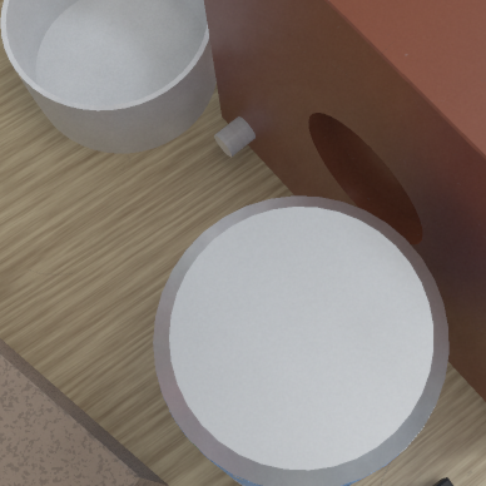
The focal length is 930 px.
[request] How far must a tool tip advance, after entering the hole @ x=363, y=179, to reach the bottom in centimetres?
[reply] 0.8
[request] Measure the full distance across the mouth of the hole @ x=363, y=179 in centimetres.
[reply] 4.8
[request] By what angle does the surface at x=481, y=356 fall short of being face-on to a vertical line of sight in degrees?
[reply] 90
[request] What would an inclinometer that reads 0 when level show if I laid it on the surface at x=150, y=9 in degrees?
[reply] 0
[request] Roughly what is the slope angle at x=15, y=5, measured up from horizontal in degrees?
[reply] 89
